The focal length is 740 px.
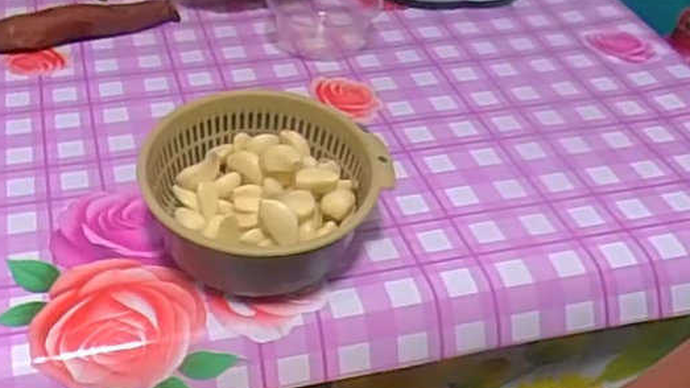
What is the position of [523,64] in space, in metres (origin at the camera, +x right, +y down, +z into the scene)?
(0.169, -0.127, 0.747)

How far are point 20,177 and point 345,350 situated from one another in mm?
275

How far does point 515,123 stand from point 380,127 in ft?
0.382

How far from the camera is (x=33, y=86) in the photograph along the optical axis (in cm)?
61.9

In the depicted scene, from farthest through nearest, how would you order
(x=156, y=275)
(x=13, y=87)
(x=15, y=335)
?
(x=13, y=87)
(x=156, y=275)
(x=15, y=335)

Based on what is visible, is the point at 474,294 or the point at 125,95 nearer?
the point at 474,294

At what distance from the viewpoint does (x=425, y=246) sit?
543mm

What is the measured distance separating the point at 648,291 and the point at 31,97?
0.505m

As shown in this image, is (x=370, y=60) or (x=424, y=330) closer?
(x=424, y=330)

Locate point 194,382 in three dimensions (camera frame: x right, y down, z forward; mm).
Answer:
(-96, 118, 465)

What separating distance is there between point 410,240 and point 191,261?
0.523 ft

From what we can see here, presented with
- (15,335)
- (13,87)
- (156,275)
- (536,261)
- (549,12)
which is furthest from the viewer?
(549,12)

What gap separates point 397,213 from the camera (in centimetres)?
56.0

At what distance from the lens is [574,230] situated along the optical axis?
57.3cm

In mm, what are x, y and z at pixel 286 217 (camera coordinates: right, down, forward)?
(-38, 14, 468)

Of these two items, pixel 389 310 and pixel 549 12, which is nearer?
pixel 389 310

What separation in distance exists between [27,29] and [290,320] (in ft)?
1.247

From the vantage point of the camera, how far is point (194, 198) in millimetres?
518

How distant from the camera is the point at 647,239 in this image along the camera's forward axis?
57.9 centimetres

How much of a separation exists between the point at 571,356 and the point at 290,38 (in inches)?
14.68

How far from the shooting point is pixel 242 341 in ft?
1.551

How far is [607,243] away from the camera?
1.867ft

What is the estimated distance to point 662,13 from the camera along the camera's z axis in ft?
4.596
